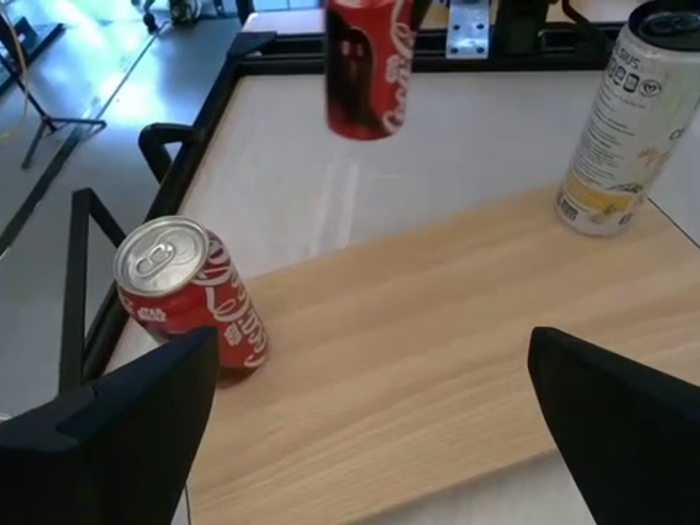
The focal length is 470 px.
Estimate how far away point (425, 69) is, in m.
0.59
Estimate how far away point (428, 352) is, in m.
0.33
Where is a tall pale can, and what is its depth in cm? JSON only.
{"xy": [635, 118], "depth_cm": 28.2}
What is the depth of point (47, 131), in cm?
218.7
